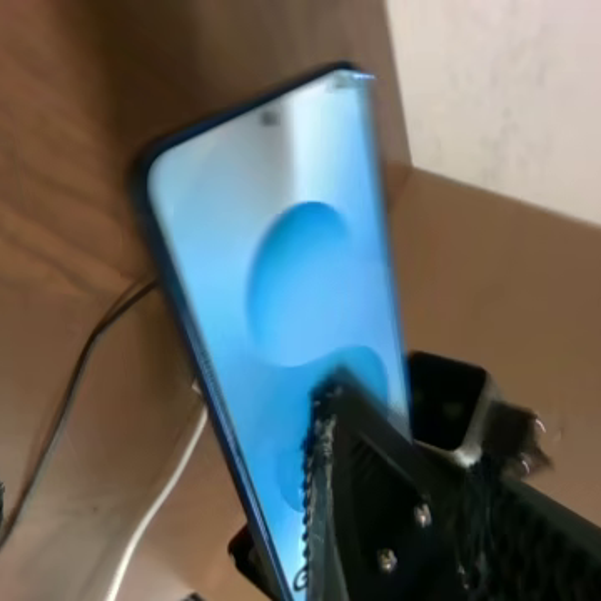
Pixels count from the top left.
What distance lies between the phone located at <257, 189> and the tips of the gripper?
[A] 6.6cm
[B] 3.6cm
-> [A]
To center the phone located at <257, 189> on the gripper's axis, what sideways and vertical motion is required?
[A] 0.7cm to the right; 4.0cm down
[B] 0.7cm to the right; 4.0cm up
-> [B]
